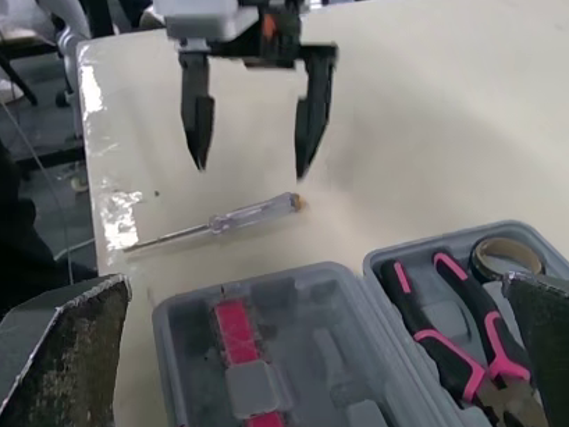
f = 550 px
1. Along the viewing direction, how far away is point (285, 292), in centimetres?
Roughly 31.7cm.
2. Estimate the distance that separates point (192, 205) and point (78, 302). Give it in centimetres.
It comes to 35.5cm.
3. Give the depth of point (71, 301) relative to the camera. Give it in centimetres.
Roughly 7.5cm.
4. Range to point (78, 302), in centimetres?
7.6cm or so.
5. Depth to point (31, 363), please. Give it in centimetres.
I'd estimate 6.1cm.
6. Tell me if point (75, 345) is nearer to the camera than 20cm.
Yes
